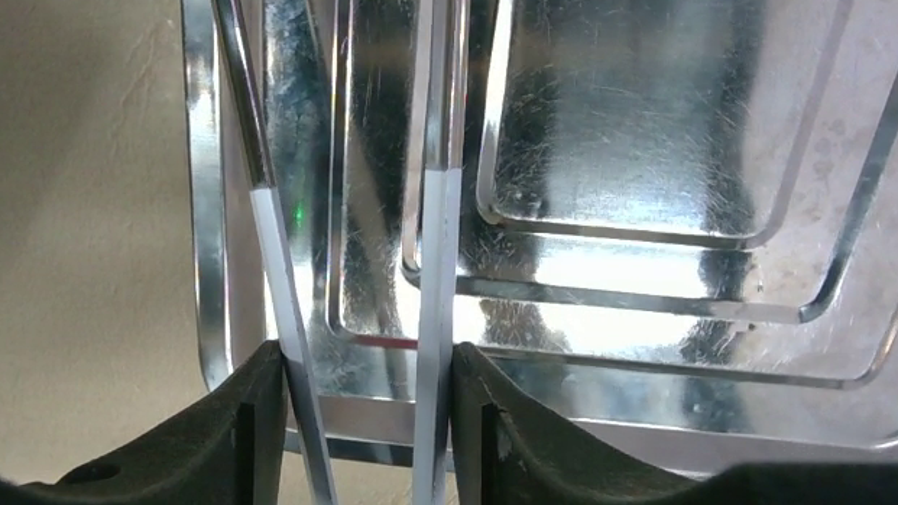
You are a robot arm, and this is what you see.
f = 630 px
Q1. Find the depth of the metal tray at pixel [719, 253]. (Unit: mm)
A1. 186 mm or so.

Q2. Which way must you shift to be aligned with the metal tray at pixel [719, 253]: left or right?
A2. For the metal tray at pixel [719, 253], it's right.

